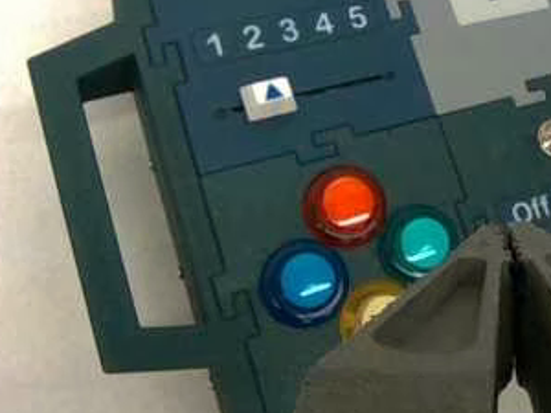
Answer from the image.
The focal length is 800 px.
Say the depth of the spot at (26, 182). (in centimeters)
38.9 centimeters

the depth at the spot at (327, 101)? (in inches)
12.8 inches

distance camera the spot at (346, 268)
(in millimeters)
310 millimeters

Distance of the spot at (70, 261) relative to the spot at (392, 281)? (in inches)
6.0 inches

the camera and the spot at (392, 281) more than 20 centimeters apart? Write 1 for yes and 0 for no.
1

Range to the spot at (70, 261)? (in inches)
15.2 inches

